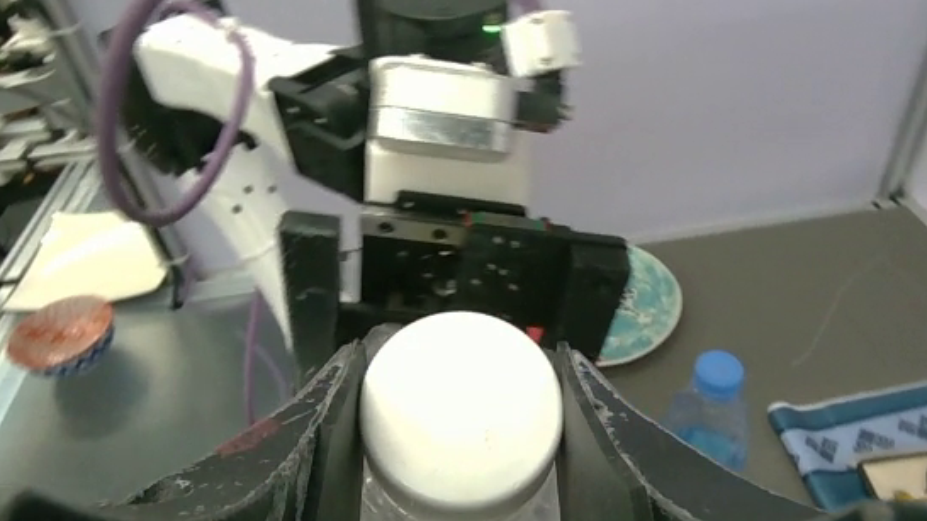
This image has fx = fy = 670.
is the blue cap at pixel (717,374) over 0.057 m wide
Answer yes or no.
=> No
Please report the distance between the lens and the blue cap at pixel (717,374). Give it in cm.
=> 45.4 cm
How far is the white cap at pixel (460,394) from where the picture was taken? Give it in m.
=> 0.125 m
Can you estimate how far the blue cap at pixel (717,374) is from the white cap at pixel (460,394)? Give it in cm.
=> 37.0 cm
